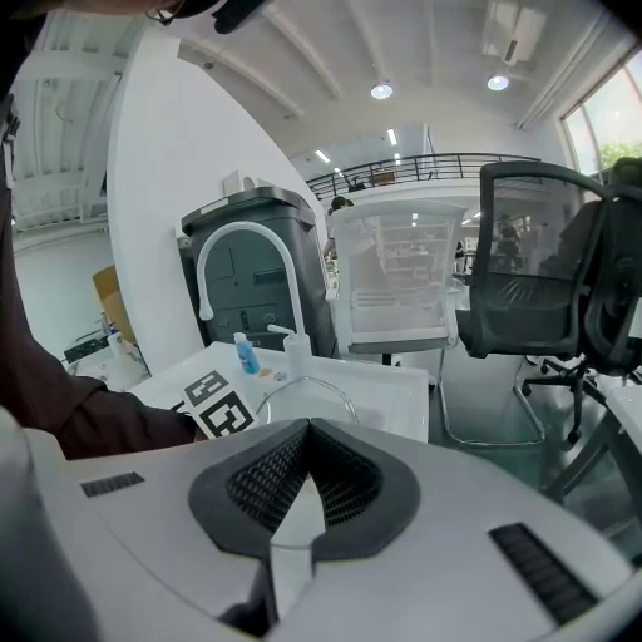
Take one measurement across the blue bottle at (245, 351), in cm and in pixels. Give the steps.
Actual span ~ 11.4 cm
Opposite edges: (239, 332), (253, 373)
Apparent span = sqrt((253 - 239)**2 + (373 - 332)**2) = 43 px
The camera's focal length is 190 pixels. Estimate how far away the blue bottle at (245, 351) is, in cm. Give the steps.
Distance = focal length * actual span / apparent span = 190 * 11.4 / 43 = 50.4 cm
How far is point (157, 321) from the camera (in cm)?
63.6
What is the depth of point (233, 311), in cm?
76.9
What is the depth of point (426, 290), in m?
0.66
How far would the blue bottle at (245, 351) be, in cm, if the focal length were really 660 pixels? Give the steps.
Distance = focal length * actual span / apparent span = 660 * 11.4 / 43 = 175.0 cm
